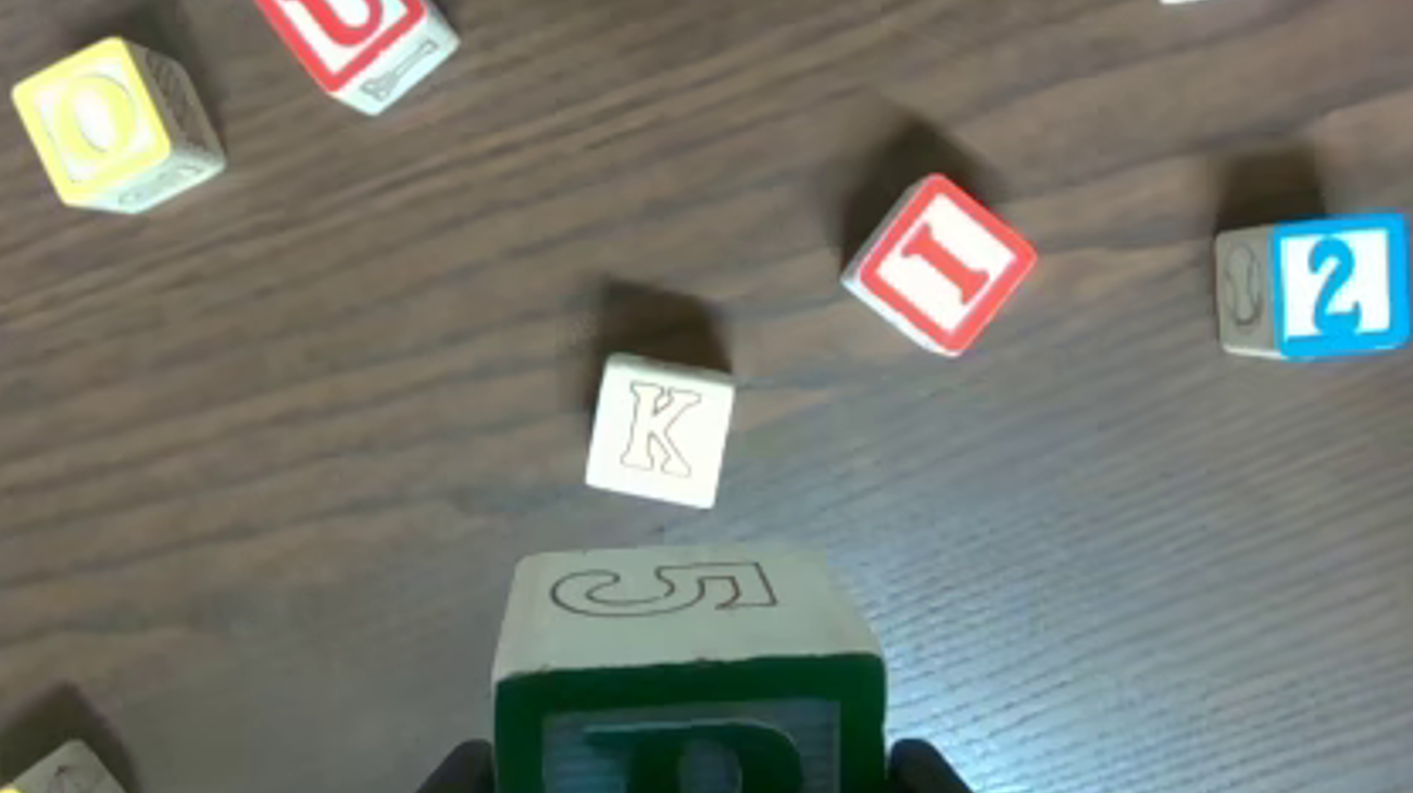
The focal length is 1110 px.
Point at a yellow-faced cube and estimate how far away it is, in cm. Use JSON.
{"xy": [110, 110], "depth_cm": 24.8}
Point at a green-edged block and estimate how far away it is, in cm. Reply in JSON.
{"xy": [689, 655], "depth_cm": 8.2}
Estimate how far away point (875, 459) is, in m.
0.28
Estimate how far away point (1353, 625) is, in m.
0.28
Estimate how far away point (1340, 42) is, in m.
0.26
